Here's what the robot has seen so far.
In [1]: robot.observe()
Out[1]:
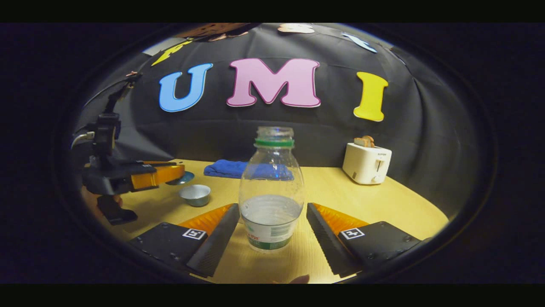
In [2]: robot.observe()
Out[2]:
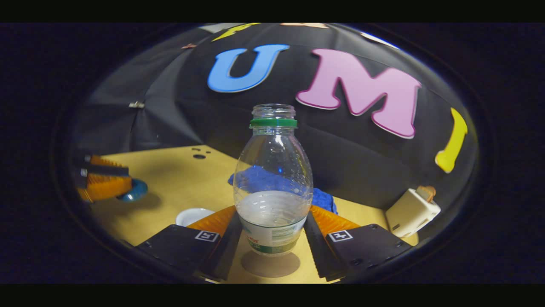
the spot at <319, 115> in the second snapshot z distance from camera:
38.2 cm
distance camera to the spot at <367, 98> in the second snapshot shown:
29.7 cm
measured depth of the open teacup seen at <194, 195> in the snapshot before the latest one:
29.7 cm
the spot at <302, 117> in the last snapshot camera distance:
40.4 cm
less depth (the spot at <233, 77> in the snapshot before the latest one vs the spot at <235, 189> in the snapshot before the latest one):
the spot at <235, 189> in the snapshot before the latest one
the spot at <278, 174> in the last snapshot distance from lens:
8.9 cm
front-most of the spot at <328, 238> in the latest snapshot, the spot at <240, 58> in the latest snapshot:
the spot at <328, 238> in the latest snapshot
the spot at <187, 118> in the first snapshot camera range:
52.3 cm
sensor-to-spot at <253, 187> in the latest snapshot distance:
9.0 cm
